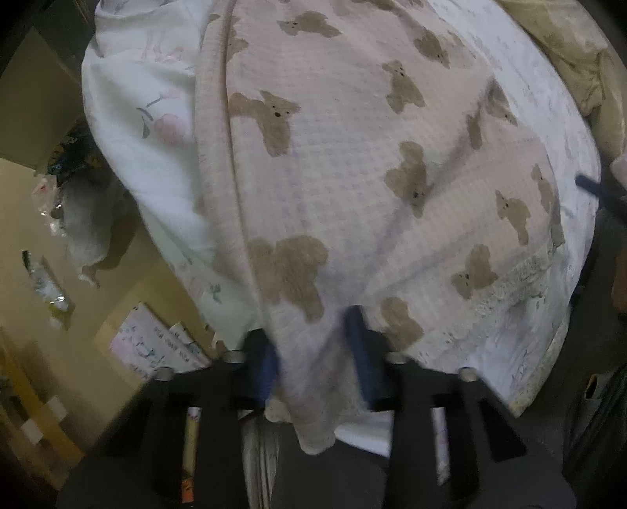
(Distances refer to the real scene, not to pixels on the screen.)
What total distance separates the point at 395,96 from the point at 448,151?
0.05 metres

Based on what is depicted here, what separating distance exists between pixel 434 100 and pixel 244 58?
134 millimetres

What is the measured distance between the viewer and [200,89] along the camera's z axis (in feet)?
0.30

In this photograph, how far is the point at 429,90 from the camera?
0.14 meters

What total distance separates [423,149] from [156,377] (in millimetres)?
172

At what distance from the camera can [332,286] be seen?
0.11m

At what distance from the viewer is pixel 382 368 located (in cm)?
7.2

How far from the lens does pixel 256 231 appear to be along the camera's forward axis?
0.10m

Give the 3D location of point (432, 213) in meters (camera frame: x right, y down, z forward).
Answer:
(0.068, -0.022, 0.129)

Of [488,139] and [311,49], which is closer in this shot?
[311,49]

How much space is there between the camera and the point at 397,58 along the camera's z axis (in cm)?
13.3

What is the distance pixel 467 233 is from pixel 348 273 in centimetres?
8.7

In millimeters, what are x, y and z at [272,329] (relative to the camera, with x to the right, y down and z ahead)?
(-17, 31, 92)

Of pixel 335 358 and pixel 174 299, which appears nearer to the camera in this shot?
pixel 335 358

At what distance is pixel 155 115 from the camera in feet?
0.30

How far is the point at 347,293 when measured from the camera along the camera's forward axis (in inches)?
4.39

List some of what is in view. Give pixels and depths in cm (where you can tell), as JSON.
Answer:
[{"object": "floor", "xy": [47, 219]}, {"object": "bed", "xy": [129, 129], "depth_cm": 9.5}]
